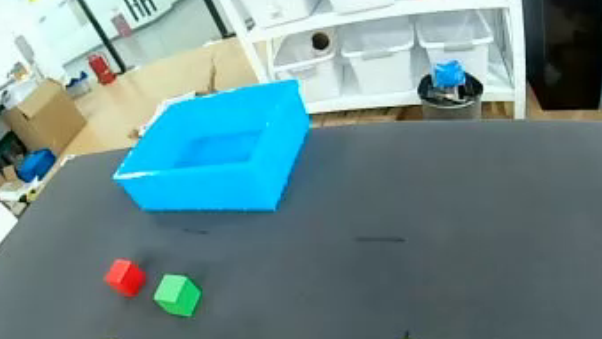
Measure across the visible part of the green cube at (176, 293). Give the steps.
Physical size ~ 4.2 cm
Edge pixels: (158, 286), (197, 303)
Apparent size = sqrt((197 - 158)**2 + (303 - 286)**2) = 43 px
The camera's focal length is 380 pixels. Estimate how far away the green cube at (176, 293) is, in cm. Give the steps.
Distance from the camera = focal length * physical size / apparent size = 380 * 4.2 / 43 = 37.1 cm
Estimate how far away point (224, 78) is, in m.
2.527
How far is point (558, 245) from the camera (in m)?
0.253
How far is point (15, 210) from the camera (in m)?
2.470
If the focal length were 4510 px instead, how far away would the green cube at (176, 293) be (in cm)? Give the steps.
Distance from the camera = focal length * physical size / apparent size = 4510 * 4.2 / 43 = 440.5 cm
